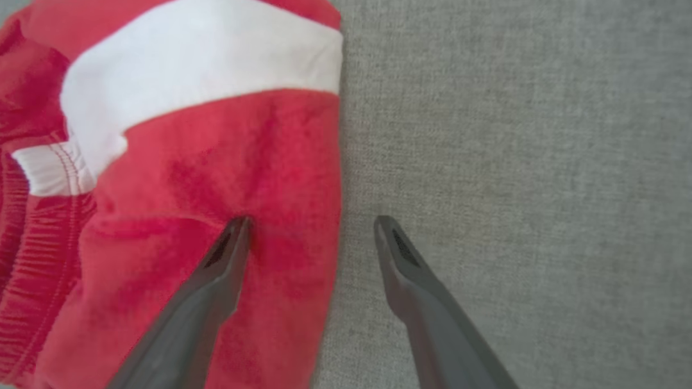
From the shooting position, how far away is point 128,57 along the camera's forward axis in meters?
0.091

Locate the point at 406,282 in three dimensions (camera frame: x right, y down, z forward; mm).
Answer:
(15, 22, 79)

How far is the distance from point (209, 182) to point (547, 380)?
118 mm

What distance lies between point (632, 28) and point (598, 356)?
0.093m

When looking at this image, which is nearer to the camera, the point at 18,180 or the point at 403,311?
the point at 403,311

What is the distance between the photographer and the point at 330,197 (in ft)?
0.312

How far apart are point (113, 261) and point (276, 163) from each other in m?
0.065

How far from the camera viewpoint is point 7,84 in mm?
98

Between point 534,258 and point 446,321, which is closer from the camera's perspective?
point 446,321

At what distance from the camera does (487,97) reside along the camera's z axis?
96 mm

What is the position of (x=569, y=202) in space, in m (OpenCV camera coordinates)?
(0.063, 0.002, 0.092)

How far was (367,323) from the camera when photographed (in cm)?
11.1

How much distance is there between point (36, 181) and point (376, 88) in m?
0.123

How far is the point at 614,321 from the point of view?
0.092 metres

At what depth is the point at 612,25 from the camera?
88 mm

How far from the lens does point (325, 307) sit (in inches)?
4.17
